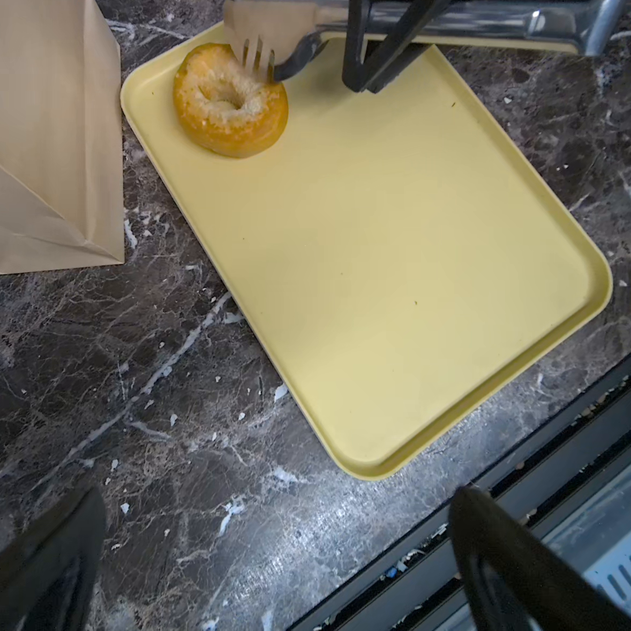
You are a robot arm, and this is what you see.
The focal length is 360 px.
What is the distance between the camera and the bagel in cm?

The camera is 30.8cm from the bagel.

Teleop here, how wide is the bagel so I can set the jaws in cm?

9.9cm

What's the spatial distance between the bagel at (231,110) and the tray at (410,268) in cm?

About 19.7cm apart.

